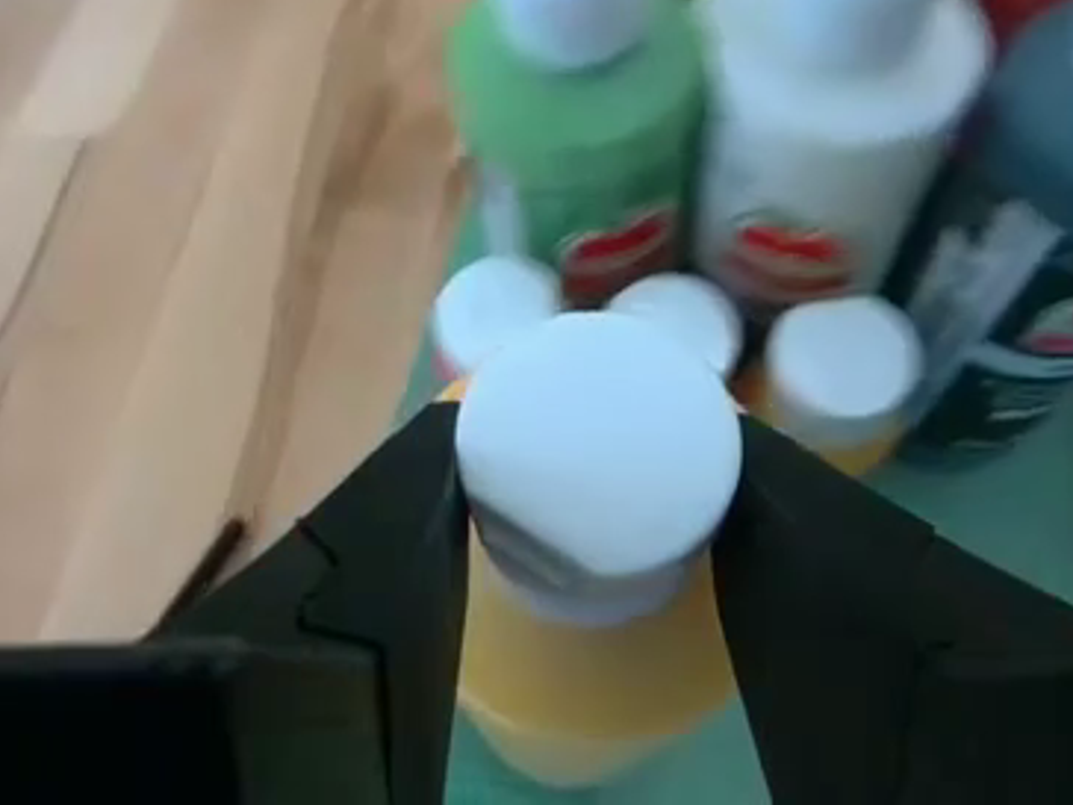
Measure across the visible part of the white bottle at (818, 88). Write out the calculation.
Actual size ≈ 4.6 cm
Endpoints: (711, 88), (977, 88)
Size in pixels = 977 - 711 = 266 px
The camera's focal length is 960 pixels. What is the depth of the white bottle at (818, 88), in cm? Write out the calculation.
Distance = focal length · actual size / size in pixels = 960 · 4.6 / 266 = 16.6 cm
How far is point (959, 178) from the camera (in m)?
0.184
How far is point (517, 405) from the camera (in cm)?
9.2
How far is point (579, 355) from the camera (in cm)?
9.3
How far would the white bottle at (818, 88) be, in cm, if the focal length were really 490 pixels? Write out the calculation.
Distance = focal length · actual size / size in pixels = 490 · 4.6 / 266 = 8.5 cm
